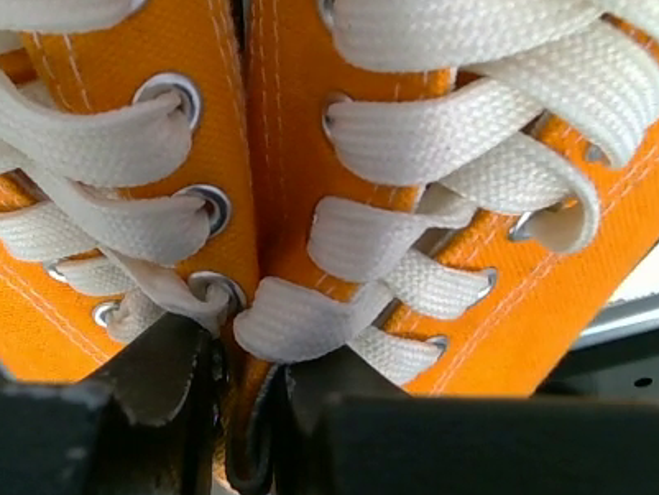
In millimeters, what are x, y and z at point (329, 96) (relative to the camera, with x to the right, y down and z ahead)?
(0, -19, 82)

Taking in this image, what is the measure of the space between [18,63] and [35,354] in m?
0.075

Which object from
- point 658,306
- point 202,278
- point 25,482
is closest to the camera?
point 25,482

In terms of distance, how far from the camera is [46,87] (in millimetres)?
79

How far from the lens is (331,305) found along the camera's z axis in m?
0.093

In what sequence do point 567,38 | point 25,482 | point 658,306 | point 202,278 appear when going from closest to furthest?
point 25,482, point 567,38, point 202,278, point 658,306

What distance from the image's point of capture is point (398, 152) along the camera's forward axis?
3.19 inches

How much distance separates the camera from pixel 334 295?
9.4 centimetres

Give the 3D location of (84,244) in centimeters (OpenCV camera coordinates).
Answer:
(-3.9, 0.0, 10.0)

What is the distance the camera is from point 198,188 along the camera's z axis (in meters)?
0.088

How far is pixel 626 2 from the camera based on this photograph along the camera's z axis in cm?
7.1

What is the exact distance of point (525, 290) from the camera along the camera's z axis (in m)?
0.121

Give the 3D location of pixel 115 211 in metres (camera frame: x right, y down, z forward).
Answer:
(-0.029, -0.005, 0.086)

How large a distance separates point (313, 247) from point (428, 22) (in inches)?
1.47

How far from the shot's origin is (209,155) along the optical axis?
87mm

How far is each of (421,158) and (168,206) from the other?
0.034m

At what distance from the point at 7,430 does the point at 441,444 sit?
0.87 inches

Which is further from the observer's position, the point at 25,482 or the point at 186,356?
the point at 186,356

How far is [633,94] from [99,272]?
0.084 m

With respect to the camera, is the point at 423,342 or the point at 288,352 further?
the point at 423,342

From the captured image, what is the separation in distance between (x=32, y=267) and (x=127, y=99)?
0.153ft

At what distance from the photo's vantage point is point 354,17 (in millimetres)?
70
